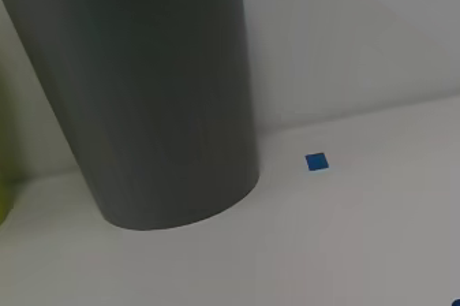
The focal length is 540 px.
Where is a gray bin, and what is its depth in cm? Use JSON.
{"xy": [148, 70], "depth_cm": 38.8}
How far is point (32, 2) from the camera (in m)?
0.37
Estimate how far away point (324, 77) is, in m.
0.60
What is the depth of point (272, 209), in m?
0.45
